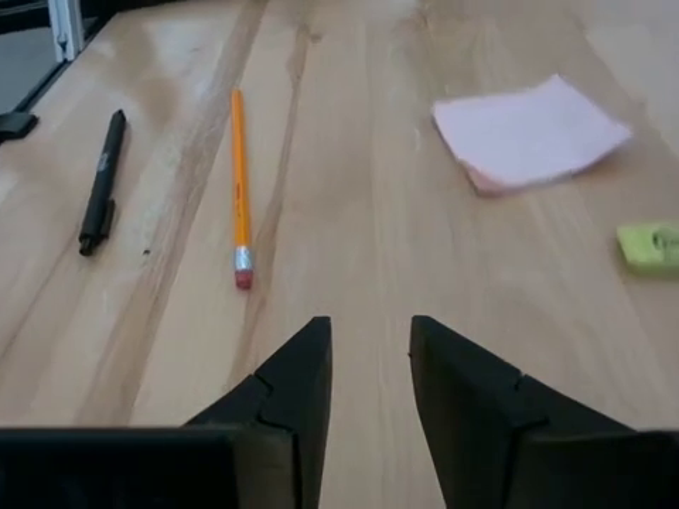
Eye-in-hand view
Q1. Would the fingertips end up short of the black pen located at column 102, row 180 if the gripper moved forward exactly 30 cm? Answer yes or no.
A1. no

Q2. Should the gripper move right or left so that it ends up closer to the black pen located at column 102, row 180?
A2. left

